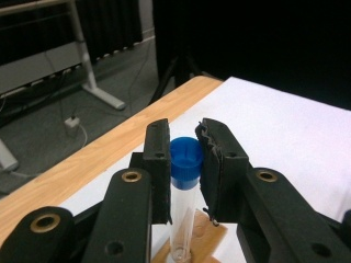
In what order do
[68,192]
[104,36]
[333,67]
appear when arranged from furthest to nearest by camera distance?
[104,36] > [333,67] > [68,192]

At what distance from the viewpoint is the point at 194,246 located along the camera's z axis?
19.5 cm

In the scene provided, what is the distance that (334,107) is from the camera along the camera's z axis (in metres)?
0.493

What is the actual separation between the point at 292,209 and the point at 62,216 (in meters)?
0.056

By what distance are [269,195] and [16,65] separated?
1672 mm

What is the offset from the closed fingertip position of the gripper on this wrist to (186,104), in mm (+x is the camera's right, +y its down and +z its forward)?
(22, -69, 436)

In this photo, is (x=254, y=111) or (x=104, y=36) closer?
(x=254, y=111)

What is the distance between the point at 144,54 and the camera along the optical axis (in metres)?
2.386

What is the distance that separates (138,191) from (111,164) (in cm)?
36.1

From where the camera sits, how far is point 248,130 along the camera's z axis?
444mm

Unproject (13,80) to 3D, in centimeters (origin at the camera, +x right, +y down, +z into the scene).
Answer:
(-98.5, -31.0, 138.5)

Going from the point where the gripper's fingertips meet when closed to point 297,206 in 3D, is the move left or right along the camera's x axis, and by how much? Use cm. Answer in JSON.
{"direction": "right", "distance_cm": 2.7}

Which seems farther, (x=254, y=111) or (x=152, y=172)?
(x=254, y=111)

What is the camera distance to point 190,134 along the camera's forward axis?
439 mm

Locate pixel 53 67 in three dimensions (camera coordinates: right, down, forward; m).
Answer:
(-0.816, -0.427, 1.536)

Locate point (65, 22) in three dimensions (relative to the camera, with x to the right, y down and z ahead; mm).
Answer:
(-803, -794, 1681)

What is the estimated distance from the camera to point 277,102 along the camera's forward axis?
514 mm

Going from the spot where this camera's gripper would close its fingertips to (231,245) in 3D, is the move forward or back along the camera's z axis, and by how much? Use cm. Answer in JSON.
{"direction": "forward", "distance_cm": 16.7}

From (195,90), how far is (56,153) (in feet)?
3.338

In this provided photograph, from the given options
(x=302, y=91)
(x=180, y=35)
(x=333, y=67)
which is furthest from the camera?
(x=180, y=35)

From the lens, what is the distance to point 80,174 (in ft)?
1.284

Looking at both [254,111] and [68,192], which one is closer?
[68,192]

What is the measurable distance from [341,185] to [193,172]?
1.140 ft

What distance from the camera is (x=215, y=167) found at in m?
0.079

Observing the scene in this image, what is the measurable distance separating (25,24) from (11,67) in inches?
13.99

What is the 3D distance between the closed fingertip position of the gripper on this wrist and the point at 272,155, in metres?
0.322

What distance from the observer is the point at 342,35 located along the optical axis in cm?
77.0
